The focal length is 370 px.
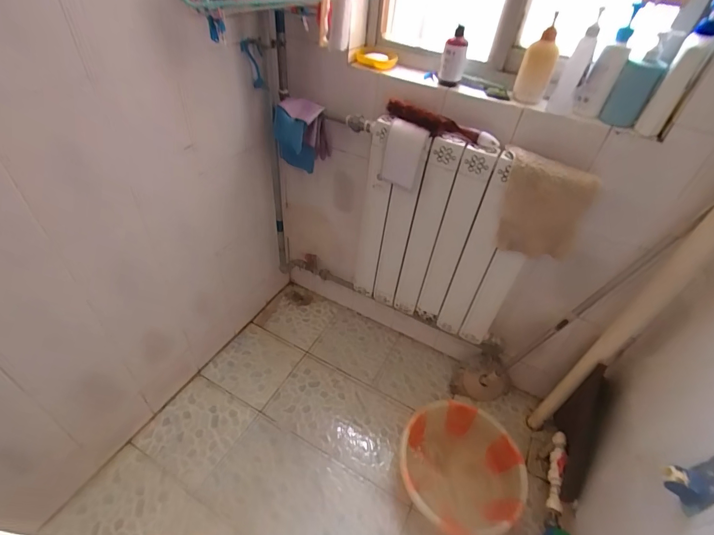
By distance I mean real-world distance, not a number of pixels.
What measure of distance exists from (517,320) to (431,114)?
720 mm

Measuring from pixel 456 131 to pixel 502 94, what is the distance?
179 mm

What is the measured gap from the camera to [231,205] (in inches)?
49.52

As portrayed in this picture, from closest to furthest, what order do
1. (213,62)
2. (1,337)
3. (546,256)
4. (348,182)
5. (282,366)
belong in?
(1,337) → (213,62) → (546,256) → (348,182) → (282,366)

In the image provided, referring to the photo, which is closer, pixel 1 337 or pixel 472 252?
pixel 1 337

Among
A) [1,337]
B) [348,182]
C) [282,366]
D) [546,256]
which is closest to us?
[1,337]

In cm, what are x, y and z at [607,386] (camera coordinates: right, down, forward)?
(75.9, 36.1, 112.1)

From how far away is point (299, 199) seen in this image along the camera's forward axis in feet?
4.74

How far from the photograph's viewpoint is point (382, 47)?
3.899 ft

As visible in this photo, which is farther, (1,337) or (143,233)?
(143,233)

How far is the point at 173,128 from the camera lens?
36.13 inches

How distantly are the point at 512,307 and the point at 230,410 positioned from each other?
1.06 metres

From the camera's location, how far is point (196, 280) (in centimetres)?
123.9

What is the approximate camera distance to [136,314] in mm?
1093

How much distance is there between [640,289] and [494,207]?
18.08 inches

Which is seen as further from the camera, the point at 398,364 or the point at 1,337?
the point at 398,364

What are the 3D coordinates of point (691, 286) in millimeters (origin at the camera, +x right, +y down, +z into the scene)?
(835, 46, 924)

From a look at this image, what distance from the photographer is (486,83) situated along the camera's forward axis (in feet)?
3.44

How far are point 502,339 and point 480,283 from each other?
296mm

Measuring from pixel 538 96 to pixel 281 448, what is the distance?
4.416 ft

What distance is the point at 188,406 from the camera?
1.36 m

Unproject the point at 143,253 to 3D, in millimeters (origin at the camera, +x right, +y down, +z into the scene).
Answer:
(-601, -40, 1044)

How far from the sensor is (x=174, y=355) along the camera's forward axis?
1.30 meters
